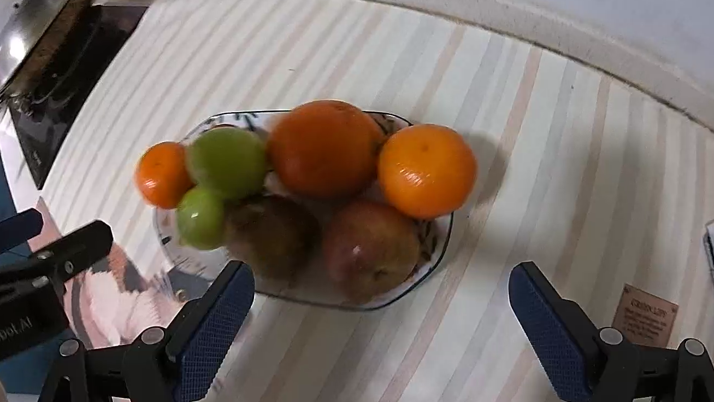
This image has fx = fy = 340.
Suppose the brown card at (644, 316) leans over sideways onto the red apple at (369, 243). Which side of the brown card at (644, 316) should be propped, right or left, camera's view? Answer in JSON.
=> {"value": "left"}
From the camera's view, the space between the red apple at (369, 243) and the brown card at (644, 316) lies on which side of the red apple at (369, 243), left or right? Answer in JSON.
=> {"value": "right"}
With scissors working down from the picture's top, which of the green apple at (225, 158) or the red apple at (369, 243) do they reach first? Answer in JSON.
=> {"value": "the green apple"}
